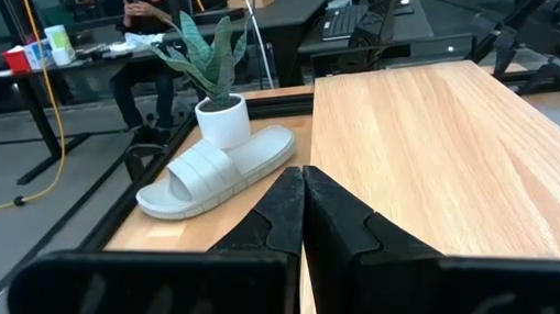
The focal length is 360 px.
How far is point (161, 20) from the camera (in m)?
2.535
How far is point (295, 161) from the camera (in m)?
0.580
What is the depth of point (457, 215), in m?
0.210
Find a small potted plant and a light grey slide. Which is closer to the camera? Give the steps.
Small potted plant: pixel (211, 60), depth ≈ 60.4 cm
Light grey slide: pixel (213, 171), depth ≈ 50.3 cm
Compare the depths: 50.3 < 60.4
Answer: light grey slide
